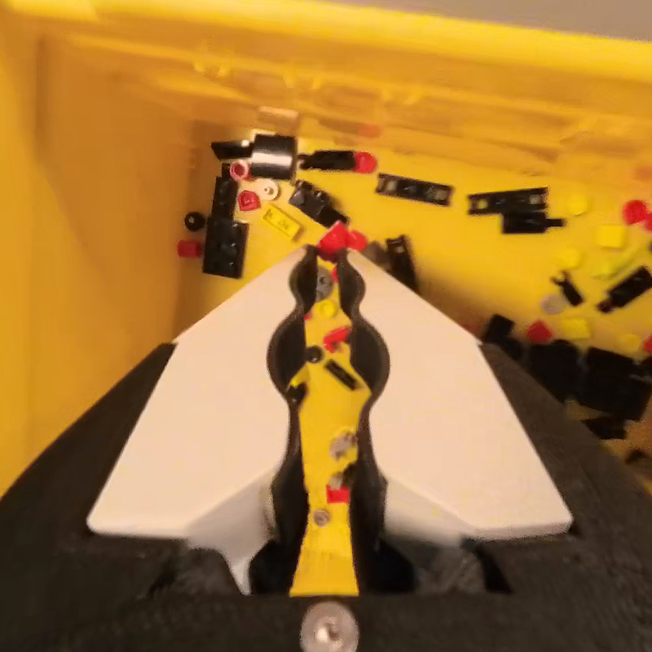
1. Please determine whether the spot at <308, 29> is closer to the camera than the yellow bin at pixel <17, 287>. (Y/N)
Y.
2. Please tell me whether the spot at <623, 558> or the spot at <213, 195> is farther from the camera. Answer in a sentence.
The spot at <213, 195> sits farther back.
3. For my depth test, please say which of the spot at <404, 516> and the spot at <441, 219> is the farther object. Answer in a sentence.
The spot at <441, 219> is the more distant one.
4. Can you see whether the spot at <404, 65> or the spot at <414, 285> is farther from the camera? Tell me briefly.
Looks like the spot at <414, 285>.
5. What's the distance between the yellow bin at pixel <17, 287> and the spot at <441, 219>? Tell me briefly.
Approximately 14.2 cm.
